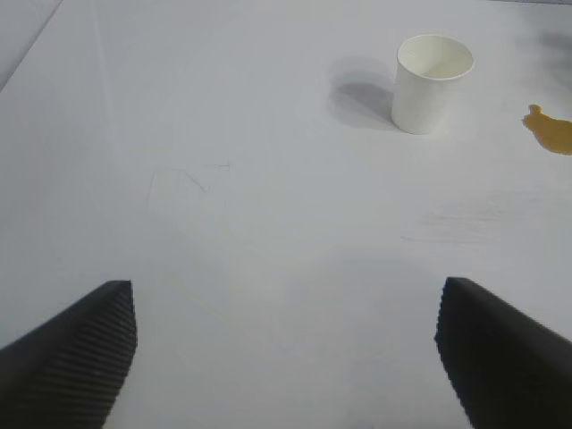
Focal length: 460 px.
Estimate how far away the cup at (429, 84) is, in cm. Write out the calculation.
Physical size ≈ 6.4 cm
Edges: (397, 66), (452, 98)
Apparent size = sqrt((452 - 397)^2 + (98 - 66)^2) = 64 px
Depth = focal length * physical size / apparent size = 460 * 6.4 / 64 = 46.0 cm
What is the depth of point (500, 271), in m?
0.406
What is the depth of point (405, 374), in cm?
35.0
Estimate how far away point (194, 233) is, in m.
0.425
